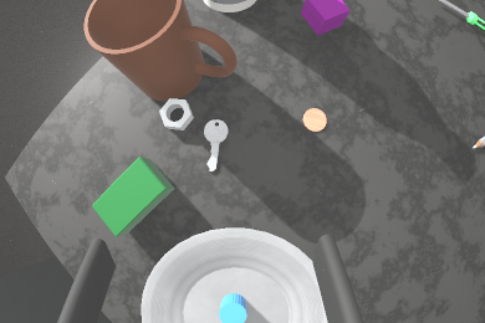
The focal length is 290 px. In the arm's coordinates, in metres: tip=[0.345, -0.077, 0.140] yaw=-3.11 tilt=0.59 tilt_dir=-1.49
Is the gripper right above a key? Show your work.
Key: at (215, 139)
Where the gripper would land: (227, 222)
Gap right in the picture: about -0.009 m
Gap up in the picture: about 0.074 m
Picture right, in the arm's axes = (cos(yaw), sin(yaw)) = (cos(-3.11), sin(-3.11)) = (-1.000, -0.032)
Picture up, in the arm's axes = (-sin(yaw), cos(yaw)) = (0.032, -1.000)
Move = gap right * picture right + gap up * picture up = -0.009 * (-1.000, -0.032) + 0.074 * (0.032, -1.000) = (0.011, -0.074) m
Target = tip + move = (0.345, -0.077) + (0.011, -0.074) = (0.356, -0.151) m
Distance to move = sqrt(0.011^2 + (-0.074)^2) = 0.075 m
Lined up (within 0.02 m)? 0.075 >= 0.02, so no
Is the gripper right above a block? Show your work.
Block: at (132, 196)
Where the gripper would land: (227, 222)
Gap right in the picture: about -0.077 m
Gap up in the picture: about 0.026 m
Picture right, in the arm's axes = (cos(yaw), sin(yaw)) = (cos(-3.11), sin(-3.11)) = (-1.000, -0.032)
Picture up, in the arm's axes = (-sin(yaw), cos(yaw)) = (0.032, -1.000)
Move = gap right * picture right + gap up * picture up = -0.077 * (-1.000, -0.032) + 0.026 * (0.032, -1.000) = (0.078, -0.024) m
Target = tip + move = (0.345, -0.077) + (0.078, -0.024) = (0.423, -0.101) m
Distance to move = sqrt(0.078^2 + (-0.024)^2) = 0.082 m
Lined up (within 0.02 m)? 0.082 >= 0.02, so no
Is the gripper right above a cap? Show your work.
Cap: at (233, 309)
Where the gripper would land: (227, 222)
Gap right in the picture: about 0.004 m
Gap up in the picture: about -0.073 m
Picture right, in the arm's axes = (cos(yaw), sin(yaw)) = (cos(-3.11), sin(-3.11)) = (-1.000, -0.032)
Picture up, in the arm's axes = (-sin(yaw), cos(yaw)) = (0.032, -1.000)
Move = gap right * picture right + gap up * picture up = 0.004 * (-1.000, -0.032) + (-0.073) * (0.032, -1.000) = (-0.006, 0.073) m
Target = tip + move = (0.345, -0.077) + (-0.006, 0.073) = (0.339, -0.004) m
Distance to move = sqrt((-0.006)^2 + 0.073^2) = 0.073 m
Lined up (within 0.02 m)? 0.073 >= 0.02, so no
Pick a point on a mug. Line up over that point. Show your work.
Mug: at (166, 52)
Where the gripper would land: (227, 222)
Gap right in the picture: about -0.032 m
Gap up in the picture: about 0.121 m
Picture right, in the arm's axes = (cos(yaw), sin(yaw)) = (cos(-3.11), sin(-3.11)) = (-1.000, -0.032)
Picture up, in the arm's axes = (-sin(yaw), cos(yaw)) = (0.032, -1.000)
Move = gap right * picture right + gap up * picture up = -0.032 * (-1.000, -0.032) + 0.121 * (0.032, -1.000) = (0.036, -0.120) m
Target = tip + move = (0.345, -0.077) + (0.036, -0.120) = (0.381, -0.197) m
Distance to move = sqrt(0.036^2 + (-0.120)^2) = 0.125 m
Lined up before moving (within 0.02 m)? 0.125 >= 0.02, so no
